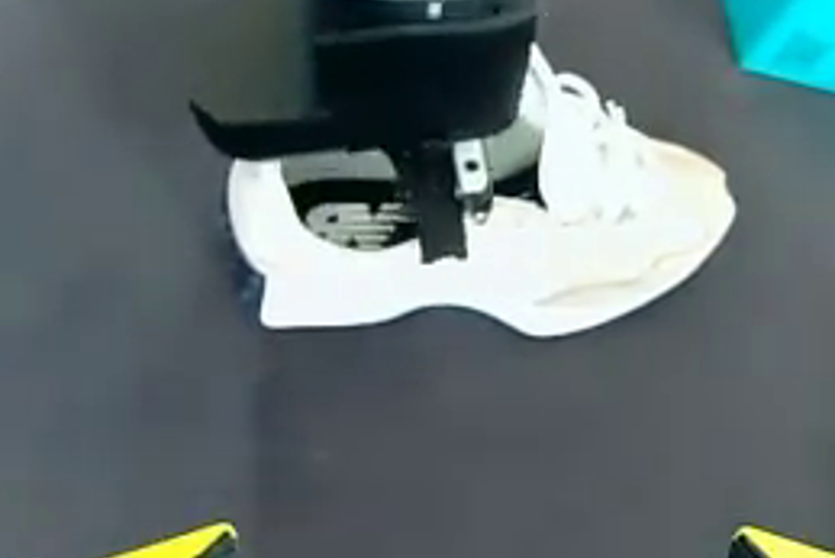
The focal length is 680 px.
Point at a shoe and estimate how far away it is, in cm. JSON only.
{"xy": [617, 211], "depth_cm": 34.0}
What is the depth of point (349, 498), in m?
0.346
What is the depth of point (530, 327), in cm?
38.2
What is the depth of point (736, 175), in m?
0.462
